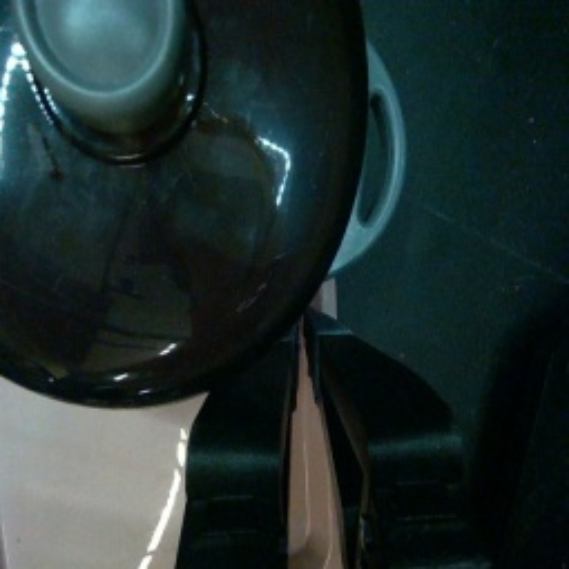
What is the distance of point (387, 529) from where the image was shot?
0.067 m

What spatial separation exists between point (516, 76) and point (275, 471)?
18.3cm

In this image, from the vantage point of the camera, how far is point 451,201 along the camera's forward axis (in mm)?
169

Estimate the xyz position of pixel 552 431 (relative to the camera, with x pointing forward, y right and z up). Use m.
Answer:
(0.177, 0.136, -0.056)

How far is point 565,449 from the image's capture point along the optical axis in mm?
175

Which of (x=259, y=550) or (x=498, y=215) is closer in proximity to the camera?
(x=259, y=550)

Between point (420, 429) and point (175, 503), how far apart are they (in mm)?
127

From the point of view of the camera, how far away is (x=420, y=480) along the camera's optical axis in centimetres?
7.1

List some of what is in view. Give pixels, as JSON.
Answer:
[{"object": "pot lid", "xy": [157, 201]}, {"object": "plate", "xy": [76, 480]}]

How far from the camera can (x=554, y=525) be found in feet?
0.565

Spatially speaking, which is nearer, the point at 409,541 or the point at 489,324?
the point at 409,541

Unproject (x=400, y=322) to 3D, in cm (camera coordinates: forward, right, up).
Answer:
(16.8, 5.5, -1.4)

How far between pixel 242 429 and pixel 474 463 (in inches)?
5.93

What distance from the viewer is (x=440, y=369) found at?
0.561 feet

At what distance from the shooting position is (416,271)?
16.8 centimetres

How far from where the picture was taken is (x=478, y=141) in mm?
168

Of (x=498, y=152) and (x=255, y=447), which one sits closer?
(x=255, y=447)

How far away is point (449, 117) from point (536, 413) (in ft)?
0.390
